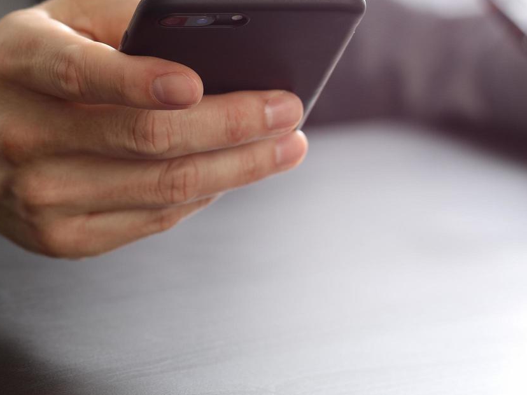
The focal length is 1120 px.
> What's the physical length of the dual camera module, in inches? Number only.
1.1
